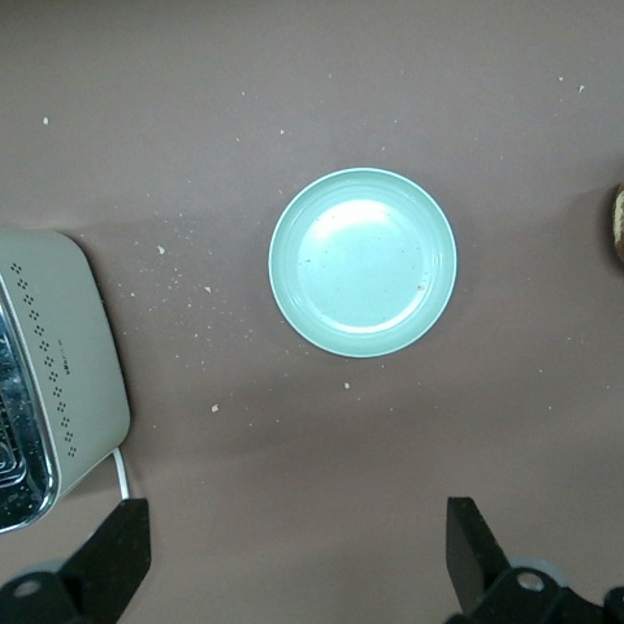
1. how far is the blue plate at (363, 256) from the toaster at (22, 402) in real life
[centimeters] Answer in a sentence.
Going straight from the toaster at (22, 402) to the blue plate at (363, 256) covers 34.5cm.
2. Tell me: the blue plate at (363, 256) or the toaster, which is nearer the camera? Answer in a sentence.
Between the blue plate at (363, 256) and the toaster, the one more in the foreground is the toaster.
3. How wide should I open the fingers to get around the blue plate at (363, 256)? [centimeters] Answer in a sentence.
The width of the blue plate at (363, 256) is 19.9cm.
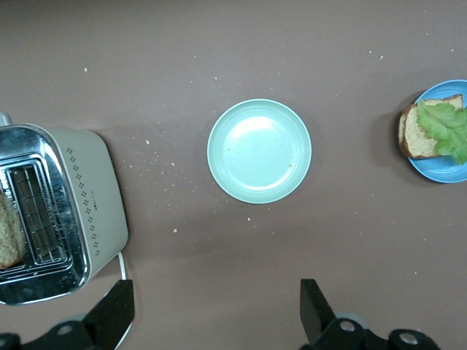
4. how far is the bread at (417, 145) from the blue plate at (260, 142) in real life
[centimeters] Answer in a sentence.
Going straight from the blue plate at (260, 142) to the bread at (417, 145) covers 29.6cm.
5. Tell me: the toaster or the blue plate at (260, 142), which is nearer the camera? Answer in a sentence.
Between the toaster and the blue plate at (260, 142), the one more in the foreground is the toaster.
